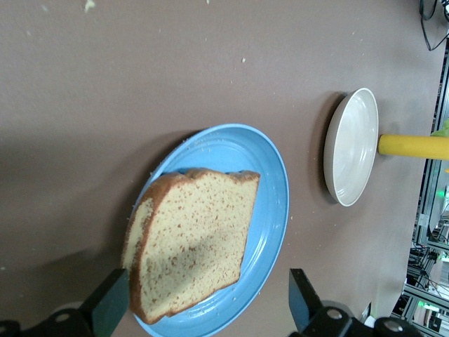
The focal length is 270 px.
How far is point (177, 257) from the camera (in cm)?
18.8
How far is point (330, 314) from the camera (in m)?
0.10
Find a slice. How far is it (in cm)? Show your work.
Position in the image: (187, 232)
Edges: (170, 315), (200, 169)
Apparent size = sqrt((200 - 170)**2 + (315 - 169)**2) = 149 px
Real size ~ 10.8 cm
Depth = focal length * real size / apparent size = 270 * 10.8 / 149 = 19.6 cm
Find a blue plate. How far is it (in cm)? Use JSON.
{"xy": [226, 147], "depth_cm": 25.4}
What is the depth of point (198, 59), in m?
0.23
